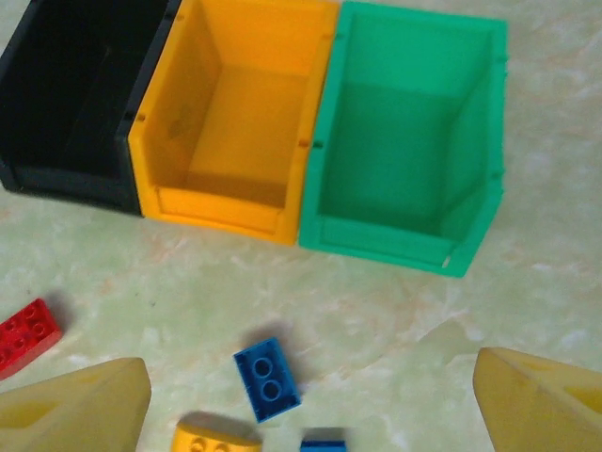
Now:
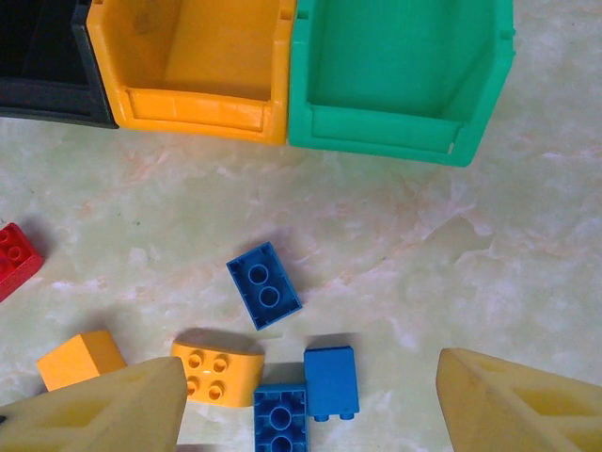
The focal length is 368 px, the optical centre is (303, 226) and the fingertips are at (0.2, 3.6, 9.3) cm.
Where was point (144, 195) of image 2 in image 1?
[161, 277]
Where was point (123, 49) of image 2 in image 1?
[156, 154]
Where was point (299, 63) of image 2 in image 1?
[312, 184]
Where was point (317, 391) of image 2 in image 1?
out of view
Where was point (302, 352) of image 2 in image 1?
[298, 445]
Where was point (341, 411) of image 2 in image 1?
out of view
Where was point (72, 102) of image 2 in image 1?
[105, 192]
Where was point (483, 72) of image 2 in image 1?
[476, 204]
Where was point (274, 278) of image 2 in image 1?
[277, 371]
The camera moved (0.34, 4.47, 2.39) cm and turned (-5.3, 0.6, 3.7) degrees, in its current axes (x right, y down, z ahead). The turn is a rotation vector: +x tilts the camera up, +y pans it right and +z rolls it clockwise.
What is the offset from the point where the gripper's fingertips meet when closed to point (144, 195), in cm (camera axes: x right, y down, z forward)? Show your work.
Same point in image 1: (161, 277)
Lens distortion: small
Corrected for the turn = (161, 277) rotated by (5.3, -0.6, -3.7) degrees = (160, 252)
Disparity in y = 252 - 195 = 57 px
Pixels from centre = 252 - 226 = 26 px
Depth = (focal length * move down - pixels from centre * move ahead) / disparity = (368 * 4.47 - 26 * 2.39) / 57 = (1644.96 - 62.14) / 57 = 1582.82 / 57 = 27.8 cm
Right of the camera = (x - centre x) * depth / focal length = (144 - 303) * 27.8 / 368 = -12.0 cm
Down from the camera = (y - centre y) * depth / focal length = (195 - 226) * 27.8 / 368 = -2.3 cm
Offset = (right, down, depth) - fingertips = (-12.0, -2.3, 27.8) - (0.2, 3.6, 9.3) = (-12.2, -5.9, 18.5) cm
Between the fingers? no
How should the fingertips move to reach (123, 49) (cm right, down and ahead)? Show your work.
Same point in image 1: (156, 154)
Lens distortion: small
Corrected for the turn = (156, 154) rotated by (5.3, -0.6, -3.7) degrees = (143, 128)
Disparity in y = 128 - 49 = 79 px
Pixels from centre = 128 - 226 = -98 px
Depth = (focal length * move down - pixels from centre * move ahead) / disparity = (368 * 4.47 - (-98) * 2.39) / 79 = (1644.96 - (-234.22)) / 79 = 1879.18 / 79 = 23.8 cm
Right of the camera ~ -11.8 cm
Down from the camera ~ -11.6 cm
Offset = (right, down, depth) - fingertips = (-11.8, -11.6, 23.8) - (0.2, 3.6, 9.3) = (-12.0, -15.2, 14.5) cm
Between the fingers? no
